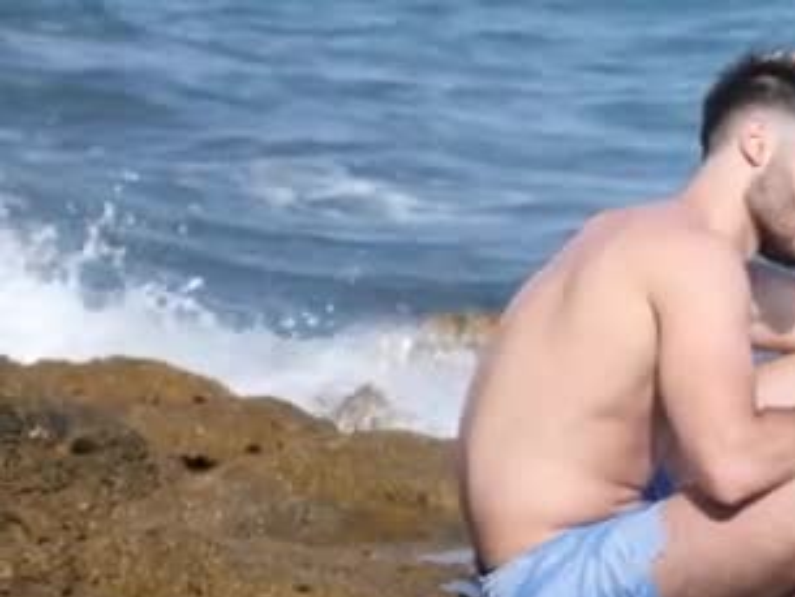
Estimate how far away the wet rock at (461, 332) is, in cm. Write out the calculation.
Endpoints: (424, 325), (498, 325)
True size ≈ 25.7 cm
Size in the image = 498 - 424 = 74 px
Focal length ≈ 6240 px
Distance from the camera = focal length * true size / size in the image = 6240 * 25.7 / 74 = 2167.1 cm
